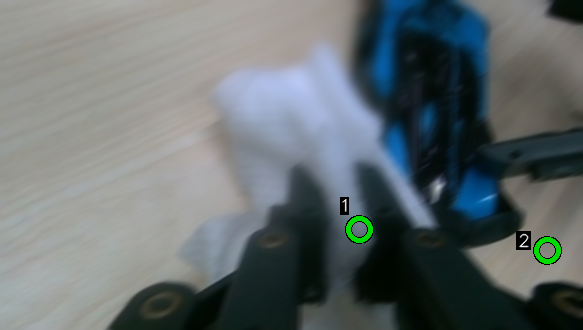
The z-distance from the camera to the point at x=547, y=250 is 6.5 inches.
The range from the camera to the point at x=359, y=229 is 2.9 inches.
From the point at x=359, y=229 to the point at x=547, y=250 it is 6.1 inches.
